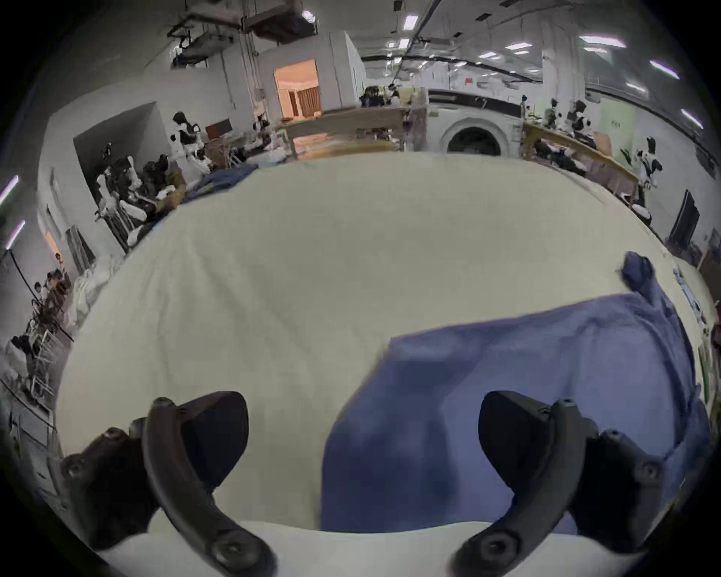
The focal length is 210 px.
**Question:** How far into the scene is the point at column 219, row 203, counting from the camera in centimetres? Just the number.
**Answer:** 47

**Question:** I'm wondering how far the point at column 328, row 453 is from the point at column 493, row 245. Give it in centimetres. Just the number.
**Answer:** 29

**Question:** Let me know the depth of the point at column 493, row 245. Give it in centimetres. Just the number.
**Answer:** 24

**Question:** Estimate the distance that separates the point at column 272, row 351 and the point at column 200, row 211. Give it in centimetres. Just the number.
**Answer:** 55

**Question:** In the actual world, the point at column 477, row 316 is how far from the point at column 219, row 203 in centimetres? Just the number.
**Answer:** 63

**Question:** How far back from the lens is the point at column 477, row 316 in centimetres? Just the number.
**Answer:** 18

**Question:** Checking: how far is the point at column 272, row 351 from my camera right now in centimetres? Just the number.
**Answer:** 17

